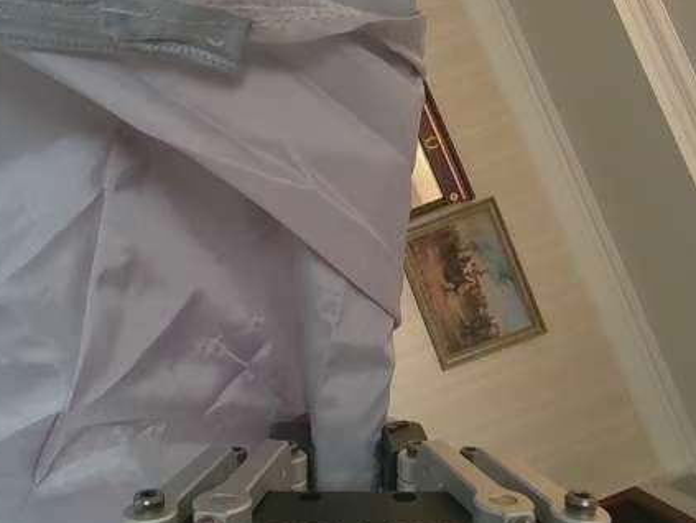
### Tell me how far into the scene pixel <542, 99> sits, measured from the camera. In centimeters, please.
Roughly 376.5 centimeters.

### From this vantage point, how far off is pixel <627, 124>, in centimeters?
Around 307.5 centimeters.

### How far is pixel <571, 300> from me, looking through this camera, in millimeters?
Looks like 3677 millimeters.

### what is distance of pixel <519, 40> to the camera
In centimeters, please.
Around 378.4 centimeters.

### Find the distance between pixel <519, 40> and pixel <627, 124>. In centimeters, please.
100.0 centimeters

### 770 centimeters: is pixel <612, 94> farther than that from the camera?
Nope.

